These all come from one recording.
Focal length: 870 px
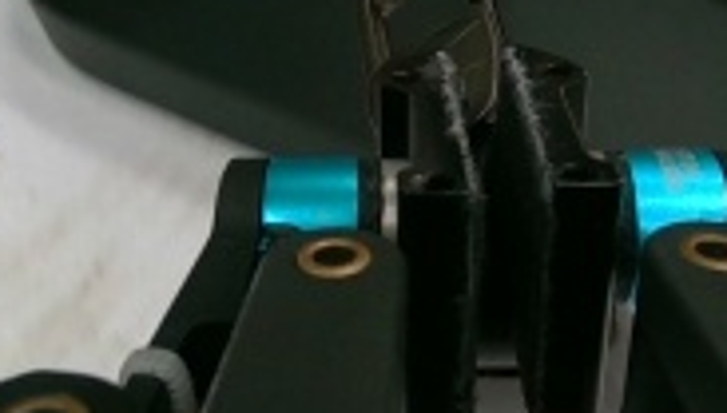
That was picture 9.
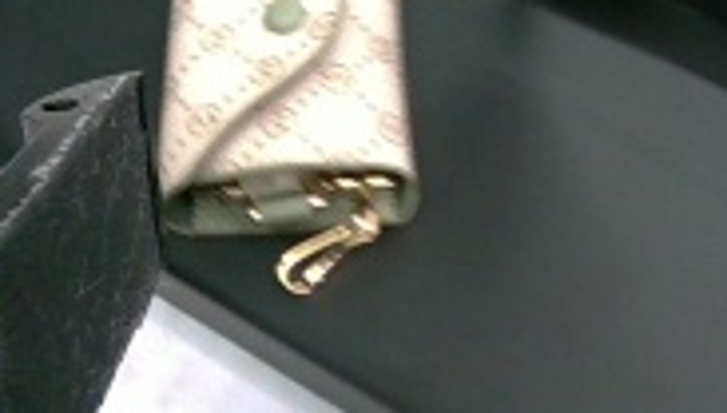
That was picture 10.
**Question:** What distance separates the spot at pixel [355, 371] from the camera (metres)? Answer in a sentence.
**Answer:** I'd estimate 0.202 metres.

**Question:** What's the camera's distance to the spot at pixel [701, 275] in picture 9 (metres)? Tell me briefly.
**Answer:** Approximately 0.071 metres.

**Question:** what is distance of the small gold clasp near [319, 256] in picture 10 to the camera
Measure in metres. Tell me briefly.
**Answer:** Roughly 0.215 metres from the viewpoint.

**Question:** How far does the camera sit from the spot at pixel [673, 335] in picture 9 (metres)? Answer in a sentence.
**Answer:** I'd estimate 0.070 metres.

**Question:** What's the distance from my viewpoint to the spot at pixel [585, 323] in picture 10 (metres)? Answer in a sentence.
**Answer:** The depth is 0.206 metres.

